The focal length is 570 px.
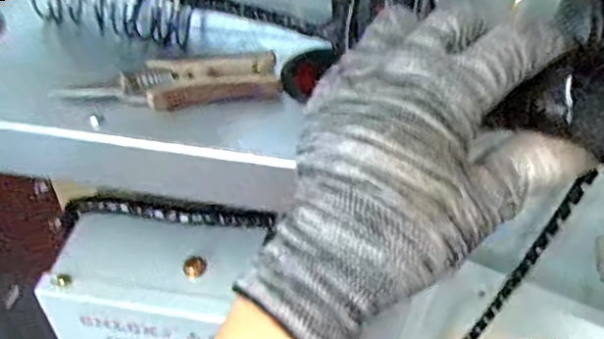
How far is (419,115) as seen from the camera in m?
0.189

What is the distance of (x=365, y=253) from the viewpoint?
0.192 meters

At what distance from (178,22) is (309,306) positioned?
1.127 ft

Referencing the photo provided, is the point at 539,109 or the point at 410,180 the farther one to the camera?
the point at 539,109

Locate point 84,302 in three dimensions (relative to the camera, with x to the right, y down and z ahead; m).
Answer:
(-0.194, 0.119, 0.506)

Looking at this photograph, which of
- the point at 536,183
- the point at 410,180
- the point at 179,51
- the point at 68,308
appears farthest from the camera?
the point at 68,308

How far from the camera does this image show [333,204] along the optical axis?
201mm

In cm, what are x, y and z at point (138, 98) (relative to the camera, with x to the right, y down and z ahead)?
(-12.1, -5.3, 41.9)

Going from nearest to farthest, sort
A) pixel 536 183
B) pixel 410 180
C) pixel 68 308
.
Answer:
pixel 410 180, pixel 536 183, pixel 68 308

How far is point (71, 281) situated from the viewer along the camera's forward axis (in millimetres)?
514

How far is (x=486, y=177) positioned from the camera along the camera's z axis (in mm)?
203

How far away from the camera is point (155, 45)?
47.2 centimetres

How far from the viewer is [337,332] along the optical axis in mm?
192

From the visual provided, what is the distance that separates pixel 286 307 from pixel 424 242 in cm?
5.2

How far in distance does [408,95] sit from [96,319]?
43.7cm

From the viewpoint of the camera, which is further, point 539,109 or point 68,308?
point 68,308

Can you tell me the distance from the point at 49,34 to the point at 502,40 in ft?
1.361

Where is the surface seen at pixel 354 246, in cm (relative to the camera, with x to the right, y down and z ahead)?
(1.8, 2.6, 19.3)

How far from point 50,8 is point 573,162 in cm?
44.2

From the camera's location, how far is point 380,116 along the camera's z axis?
0.194 m

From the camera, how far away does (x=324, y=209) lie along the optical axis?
0.203m

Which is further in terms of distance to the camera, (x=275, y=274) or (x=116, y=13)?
(x=116, y=13)
